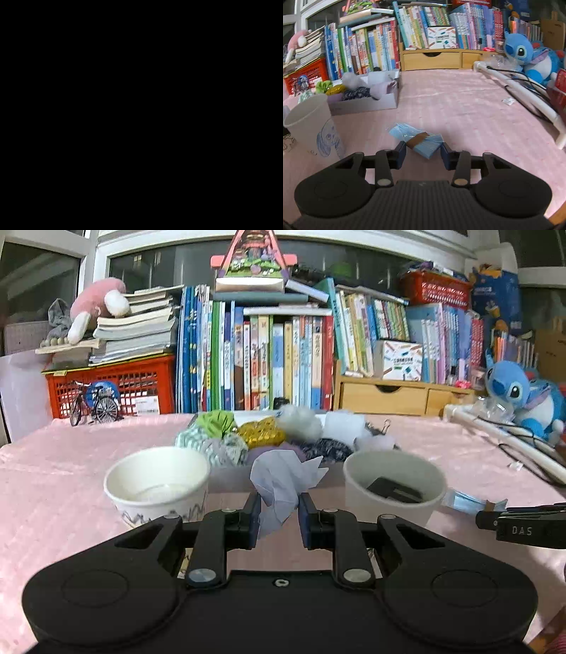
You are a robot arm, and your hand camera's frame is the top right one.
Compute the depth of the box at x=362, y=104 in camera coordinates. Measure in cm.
26 centimeters
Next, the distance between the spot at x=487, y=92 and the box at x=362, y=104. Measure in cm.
31 centimeters
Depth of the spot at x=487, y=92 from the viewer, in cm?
32 centimeters
